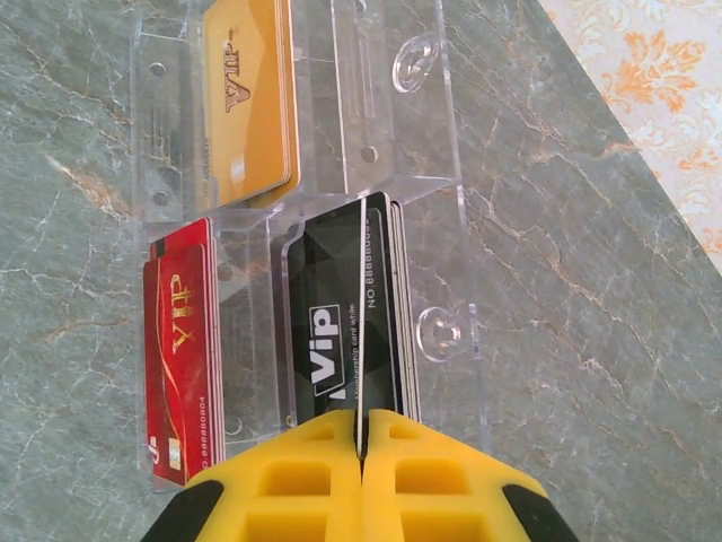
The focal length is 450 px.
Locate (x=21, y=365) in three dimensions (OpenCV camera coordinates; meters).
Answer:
(-0.131, 0.036, 0.172)

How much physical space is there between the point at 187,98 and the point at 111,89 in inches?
1.28

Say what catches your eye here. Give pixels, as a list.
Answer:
- thin dark plastic card [361, 316]

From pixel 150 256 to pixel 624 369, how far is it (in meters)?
0.30

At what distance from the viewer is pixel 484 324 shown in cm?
25.6

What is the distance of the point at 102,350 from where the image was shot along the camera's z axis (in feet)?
0.60

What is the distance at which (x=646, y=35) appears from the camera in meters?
0.28

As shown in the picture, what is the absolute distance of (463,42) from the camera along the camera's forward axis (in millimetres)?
280

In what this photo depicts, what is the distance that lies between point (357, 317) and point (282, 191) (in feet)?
0.17

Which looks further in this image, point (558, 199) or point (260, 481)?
point (558, 199)

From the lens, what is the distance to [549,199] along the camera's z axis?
0.29 meters

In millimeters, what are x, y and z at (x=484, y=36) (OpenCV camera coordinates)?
(84, -154, 288)

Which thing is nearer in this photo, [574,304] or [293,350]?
[293,350]

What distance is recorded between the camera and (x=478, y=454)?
0.07 meters

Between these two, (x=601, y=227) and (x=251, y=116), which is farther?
(x=601, y=227)

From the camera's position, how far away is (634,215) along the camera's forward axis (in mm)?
319

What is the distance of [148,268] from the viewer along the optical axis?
7.16 inches

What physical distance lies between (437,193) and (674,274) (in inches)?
8.16
